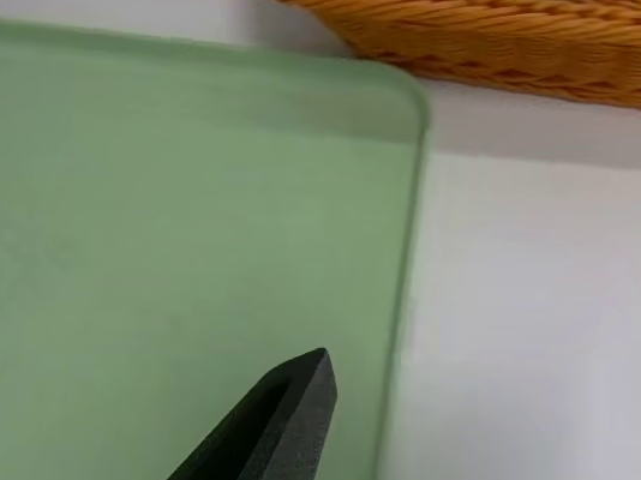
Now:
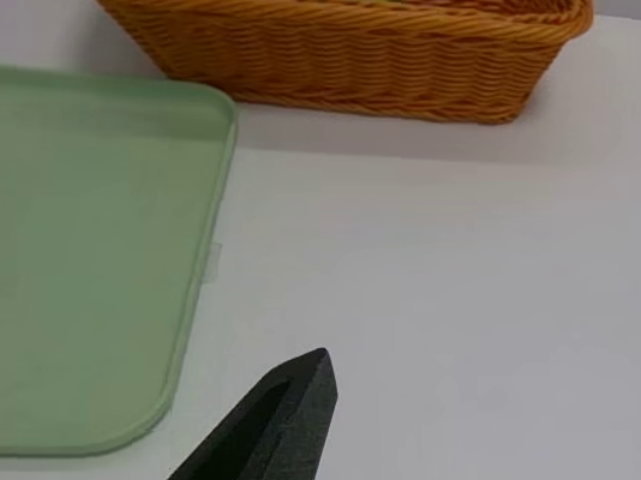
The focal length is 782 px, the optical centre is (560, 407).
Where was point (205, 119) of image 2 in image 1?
[395, 115]
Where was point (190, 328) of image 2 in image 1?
[391, 413]
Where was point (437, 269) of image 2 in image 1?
out of view
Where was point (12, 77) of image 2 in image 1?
[187, 52]
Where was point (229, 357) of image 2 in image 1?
[432, 451]
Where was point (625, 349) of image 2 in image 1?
out of view
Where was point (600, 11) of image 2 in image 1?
out of view
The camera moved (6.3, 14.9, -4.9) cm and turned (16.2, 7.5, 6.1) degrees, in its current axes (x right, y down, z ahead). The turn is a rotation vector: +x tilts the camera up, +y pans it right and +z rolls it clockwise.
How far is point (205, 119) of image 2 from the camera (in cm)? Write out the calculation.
In image 1: (395, 115)
Lens distortion: small
With the camera's turn undone = (395, 115) rotated by (-16.2, -7.5, -6.1) degrees = (279, 366)
Disparity in y = 366 - 119 = 247 px
Pixels from centre = 366 - 407 = -41 px
Depth = (focal length × move down - pixels from centre × move ahead) / disparity = (782 × 14.9 - (-41) × (-4.9)) / 247 = (11651.8 - 200.9) / 247 = 11450.9 / 247 = 46.4 cm
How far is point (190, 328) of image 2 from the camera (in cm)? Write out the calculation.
In image 1: (391, 413)
Lens distortion: small
With the camera's turn undone = (391, 413) rotated by (-16.2, -7.5, -6.1) degrees = (283, 671)
Disparity in y = 671 - 328 = 343 px
Pixels from centre = 671 - 407 = 264 px
Depth = (focal length × move down - pixels from centre × move ahead) / disparity = (782 × 14.9 - 264 × (-4.9)) / 343 = (11651.8 - (-1293.6)) / 343 = 12945.4 / 343 = 37.7 cm
